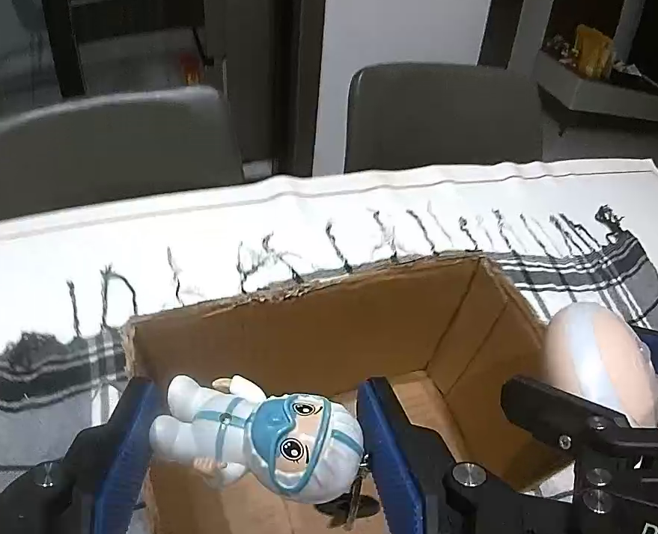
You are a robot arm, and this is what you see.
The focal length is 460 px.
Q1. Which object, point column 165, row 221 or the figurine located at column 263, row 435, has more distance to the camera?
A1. That's point column 165, row 221.

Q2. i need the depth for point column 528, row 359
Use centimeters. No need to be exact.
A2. Close to 27 cm.

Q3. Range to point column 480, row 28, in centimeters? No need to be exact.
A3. Roughly 138 cm.

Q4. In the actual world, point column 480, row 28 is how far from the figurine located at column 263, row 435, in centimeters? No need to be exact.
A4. Estimated: 164 cm.

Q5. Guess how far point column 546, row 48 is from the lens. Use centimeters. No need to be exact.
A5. Around 239 cm.

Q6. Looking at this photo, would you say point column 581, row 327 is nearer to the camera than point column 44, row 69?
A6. Yes

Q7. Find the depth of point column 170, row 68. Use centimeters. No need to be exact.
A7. 241 cm.

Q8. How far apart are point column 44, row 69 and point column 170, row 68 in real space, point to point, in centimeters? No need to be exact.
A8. My estimate is 140 cm.

